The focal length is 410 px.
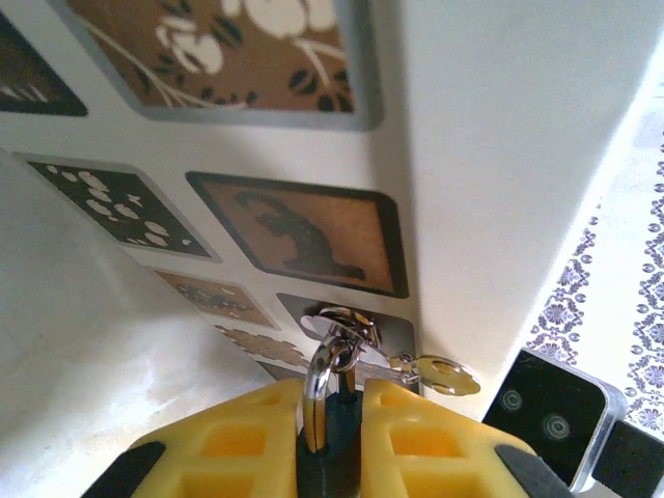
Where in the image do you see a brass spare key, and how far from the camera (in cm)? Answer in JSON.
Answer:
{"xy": [441, 374], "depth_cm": 8.5}

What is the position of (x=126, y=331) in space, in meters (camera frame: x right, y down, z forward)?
(-0.048, 0.019, 0.098)

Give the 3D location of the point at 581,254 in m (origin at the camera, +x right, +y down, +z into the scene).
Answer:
(0.390, 0.003, 0.615)

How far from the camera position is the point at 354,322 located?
0.080 m

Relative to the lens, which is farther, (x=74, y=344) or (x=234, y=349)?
(x=234, y=349)

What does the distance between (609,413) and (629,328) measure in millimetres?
558

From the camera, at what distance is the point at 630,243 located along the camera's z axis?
0.595m

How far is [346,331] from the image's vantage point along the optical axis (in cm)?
8.2

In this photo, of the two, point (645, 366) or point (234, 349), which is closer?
point (234, 349)

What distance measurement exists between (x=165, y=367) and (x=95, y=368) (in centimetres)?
2.4

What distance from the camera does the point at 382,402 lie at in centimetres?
8.0

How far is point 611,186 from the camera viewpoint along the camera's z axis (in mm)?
614

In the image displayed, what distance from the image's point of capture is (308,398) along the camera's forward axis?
0.074m

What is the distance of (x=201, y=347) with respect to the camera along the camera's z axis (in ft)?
0.418

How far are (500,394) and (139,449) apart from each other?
0.490ft

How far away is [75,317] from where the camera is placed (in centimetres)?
8.5

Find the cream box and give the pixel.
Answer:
(498, 156)

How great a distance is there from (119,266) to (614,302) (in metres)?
0.689

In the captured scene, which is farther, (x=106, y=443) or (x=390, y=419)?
(x=106, y=443)
